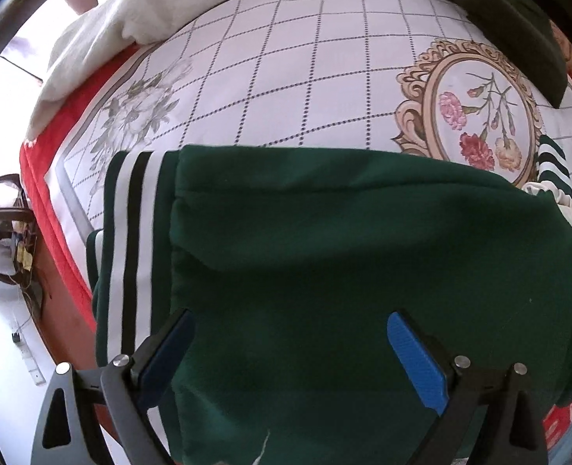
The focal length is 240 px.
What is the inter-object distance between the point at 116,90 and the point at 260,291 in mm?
316

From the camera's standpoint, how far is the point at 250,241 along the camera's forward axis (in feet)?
0.504

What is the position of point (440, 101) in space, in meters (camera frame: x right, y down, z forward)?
(0.148, -0.128, 0.170)

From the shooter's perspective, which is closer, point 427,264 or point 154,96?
point 427,264

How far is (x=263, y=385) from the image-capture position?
143mm

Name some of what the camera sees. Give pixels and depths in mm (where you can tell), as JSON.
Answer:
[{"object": "green jacket", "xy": [346, 273], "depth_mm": 154}, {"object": "dark folded garment", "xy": [522, 26]}, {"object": "checked floral bedspread", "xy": [287, 73], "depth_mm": 190}]

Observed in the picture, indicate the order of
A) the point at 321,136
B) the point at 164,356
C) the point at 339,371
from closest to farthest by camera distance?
the point at 164,356 → the point at 339,371 → the point at 321,136

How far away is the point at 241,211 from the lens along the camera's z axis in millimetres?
160

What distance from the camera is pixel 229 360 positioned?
0.145m

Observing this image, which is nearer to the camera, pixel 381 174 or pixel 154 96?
pixel 381 174

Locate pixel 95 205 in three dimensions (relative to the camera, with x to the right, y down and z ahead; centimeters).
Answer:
(-20.3, -3.1, 19.5)

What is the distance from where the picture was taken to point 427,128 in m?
0.170

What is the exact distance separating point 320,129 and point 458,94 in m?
0.162

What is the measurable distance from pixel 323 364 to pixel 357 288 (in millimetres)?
57

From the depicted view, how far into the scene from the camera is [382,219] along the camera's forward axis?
6.12 inches

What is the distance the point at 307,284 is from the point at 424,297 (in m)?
0.087

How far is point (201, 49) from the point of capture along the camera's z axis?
20.6 centimetres

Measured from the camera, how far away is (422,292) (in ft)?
0.484
